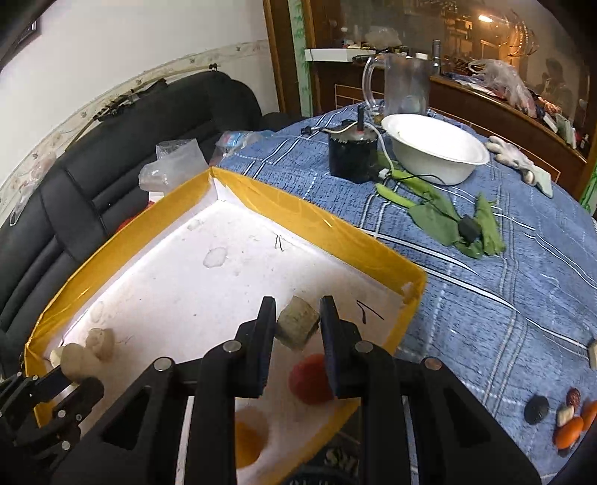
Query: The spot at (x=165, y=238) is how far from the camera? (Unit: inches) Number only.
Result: 8.6
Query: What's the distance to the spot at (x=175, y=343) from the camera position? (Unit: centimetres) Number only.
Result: 14.7
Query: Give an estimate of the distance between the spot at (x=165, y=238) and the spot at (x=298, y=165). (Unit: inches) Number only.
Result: 7.2
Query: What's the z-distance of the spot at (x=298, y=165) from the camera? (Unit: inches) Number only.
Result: 11.0
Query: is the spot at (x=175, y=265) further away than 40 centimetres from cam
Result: No.
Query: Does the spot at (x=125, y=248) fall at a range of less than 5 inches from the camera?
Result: No.
